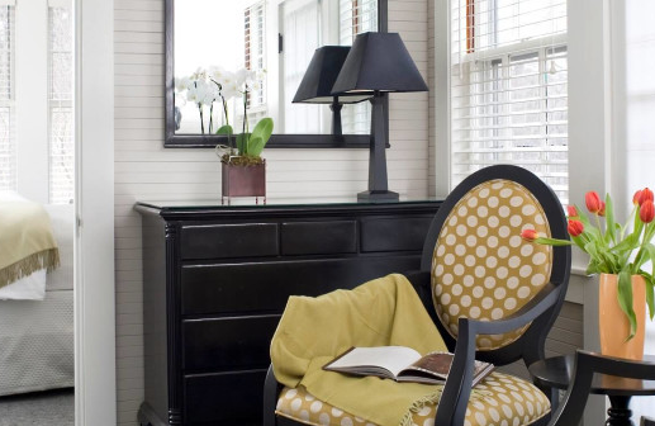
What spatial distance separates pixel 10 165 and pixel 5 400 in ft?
9.91

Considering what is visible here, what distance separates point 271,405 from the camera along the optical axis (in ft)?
8.72

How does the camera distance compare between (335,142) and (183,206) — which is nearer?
(183,206)

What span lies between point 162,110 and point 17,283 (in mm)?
1217

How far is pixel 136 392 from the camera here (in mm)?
3769

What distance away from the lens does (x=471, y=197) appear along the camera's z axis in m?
3.00

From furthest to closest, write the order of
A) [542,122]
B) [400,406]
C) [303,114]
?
[303,114]
[542,122]
[400,406]

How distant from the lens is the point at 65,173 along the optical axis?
7.08 metres

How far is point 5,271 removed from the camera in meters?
4.30

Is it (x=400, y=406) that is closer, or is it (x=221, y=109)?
(x=400, y=406)

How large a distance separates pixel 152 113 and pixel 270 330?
1.04 m

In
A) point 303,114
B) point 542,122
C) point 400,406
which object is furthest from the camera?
point 303,114

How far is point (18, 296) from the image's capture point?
431cm

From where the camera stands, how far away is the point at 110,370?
3.71 meters

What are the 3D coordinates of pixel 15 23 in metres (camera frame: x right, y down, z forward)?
(-2.34, -1.42, 6.95)

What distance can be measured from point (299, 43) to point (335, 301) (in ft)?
4.54

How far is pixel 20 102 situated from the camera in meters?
6.98

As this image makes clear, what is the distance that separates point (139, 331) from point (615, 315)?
207 centimetres

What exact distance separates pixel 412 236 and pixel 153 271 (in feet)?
3.22

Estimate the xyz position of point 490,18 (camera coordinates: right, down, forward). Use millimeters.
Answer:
(636, -757, 3579)

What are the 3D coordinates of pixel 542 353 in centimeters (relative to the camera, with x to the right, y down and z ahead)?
(63, 41, 273)

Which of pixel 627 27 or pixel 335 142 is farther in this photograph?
pixel 335 142

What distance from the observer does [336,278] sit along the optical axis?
11.2 ft
